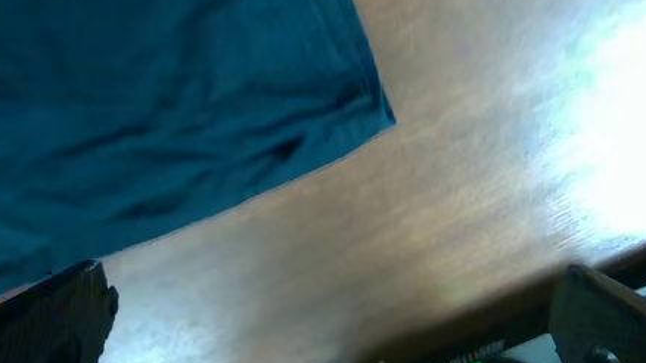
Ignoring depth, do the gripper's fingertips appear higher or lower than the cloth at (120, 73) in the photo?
Lower
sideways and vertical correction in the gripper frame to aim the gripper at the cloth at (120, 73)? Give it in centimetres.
Left 12.3 centimetres, down 2.2 centimetres
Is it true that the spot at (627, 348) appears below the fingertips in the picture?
Yes
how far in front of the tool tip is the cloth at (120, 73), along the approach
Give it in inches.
7.4 inches
